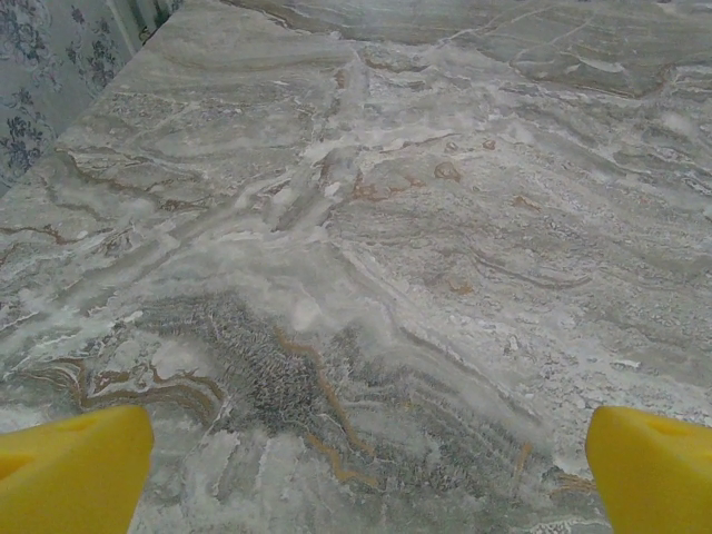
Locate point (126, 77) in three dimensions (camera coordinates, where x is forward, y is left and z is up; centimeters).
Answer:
(30.7, 16.7, 13.5)

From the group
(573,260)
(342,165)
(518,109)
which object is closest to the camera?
(573,260)

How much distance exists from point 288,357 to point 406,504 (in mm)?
67

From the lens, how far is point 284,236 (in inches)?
8.16

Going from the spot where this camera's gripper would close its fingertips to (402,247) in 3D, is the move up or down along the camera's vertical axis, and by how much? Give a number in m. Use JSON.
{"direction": "up", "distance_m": 0.044}

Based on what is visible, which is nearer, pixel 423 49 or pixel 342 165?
pixel 342 165

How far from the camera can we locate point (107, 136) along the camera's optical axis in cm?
26.4

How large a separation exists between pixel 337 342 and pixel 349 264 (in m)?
0.039

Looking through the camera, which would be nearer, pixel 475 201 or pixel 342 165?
pixel 475 201

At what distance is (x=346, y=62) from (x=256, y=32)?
90 millimetres

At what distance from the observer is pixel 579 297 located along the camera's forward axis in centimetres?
18.0

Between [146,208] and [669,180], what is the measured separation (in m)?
0.268

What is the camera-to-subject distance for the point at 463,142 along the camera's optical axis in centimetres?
24.5

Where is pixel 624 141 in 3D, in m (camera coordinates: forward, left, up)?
(0.241, -0.146, 0.070)

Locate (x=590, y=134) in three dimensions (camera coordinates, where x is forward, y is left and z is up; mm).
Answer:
(246, -130, 76)

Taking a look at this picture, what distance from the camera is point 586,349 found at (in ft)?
0.543

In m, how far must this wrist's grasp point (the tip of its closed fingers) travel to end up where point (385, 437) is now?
0.061

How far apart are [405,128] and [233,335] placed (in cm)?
15.6

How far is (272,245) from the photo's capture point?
0.205 metres

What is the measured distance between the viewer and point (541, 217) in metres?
0.208

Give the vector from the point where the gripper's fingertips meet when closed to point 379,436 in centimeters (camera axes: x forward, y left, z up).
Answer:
(5.6, -0.5, -2.3)

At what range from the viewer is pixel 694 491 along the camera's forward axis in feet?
0.210

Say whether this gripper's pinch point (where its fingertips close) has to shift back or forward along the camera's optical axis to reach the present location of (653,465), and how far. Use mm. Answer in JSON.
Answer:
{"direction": "back", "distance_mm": 20}

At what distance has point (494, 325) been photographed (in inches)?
6.84

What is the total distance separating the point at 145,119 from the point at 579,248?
26.1cm

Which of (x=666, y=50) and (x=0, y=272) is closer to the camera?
(x=0, y=272)

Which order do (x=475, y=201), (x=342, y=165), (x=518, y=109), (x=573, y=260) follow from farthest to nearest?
(x=518, y=109) > (x=342, y=165) > (x=475, y=201) > (x=573, y=260)
